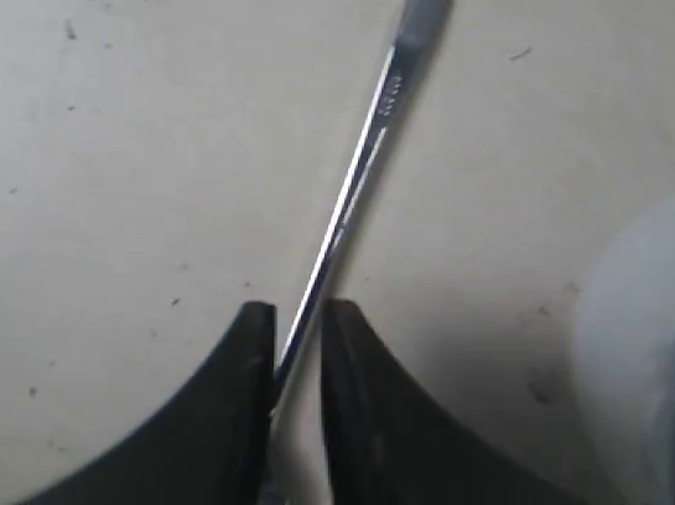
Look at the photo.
What is the current distance between the fingertips and the spoon near x=362, y=159?
Answer:
The spoon near x=362, y=159 is 2.8in away.
